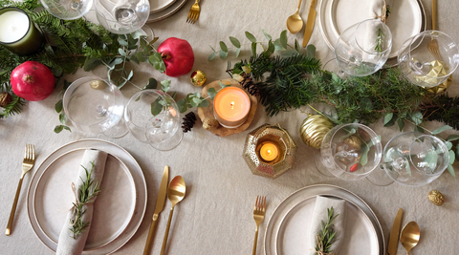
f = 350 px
the gold votive holder at pixel column 281, row 151 width, estimated: 0.097 m
longest side of the gold fork at pixel column 25, row 169: 0.183 m
width of the red pomegranate at pixel column 32, row 81 in scene: 0.080 m
width of the wine glass at pixel column 415, row 159 in scene: 0.112 m
